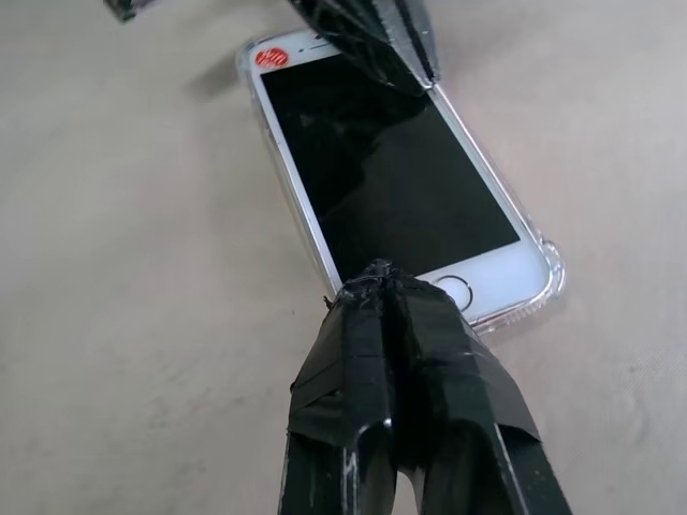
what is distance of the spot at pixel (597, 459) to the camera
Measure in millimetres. 95mm.
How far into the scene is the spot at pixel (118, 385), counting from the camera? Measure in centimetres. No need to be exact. 11cm.
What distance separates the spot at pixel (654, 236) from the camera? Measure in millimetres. 114mm.
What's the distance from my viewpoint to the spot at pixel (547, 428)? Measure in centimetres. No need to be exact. 10cm.
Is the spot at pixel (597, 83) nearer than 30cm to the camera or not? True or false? True.
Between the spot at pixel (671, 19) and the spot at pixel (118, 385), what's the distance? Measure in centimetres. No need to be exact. 21cm.
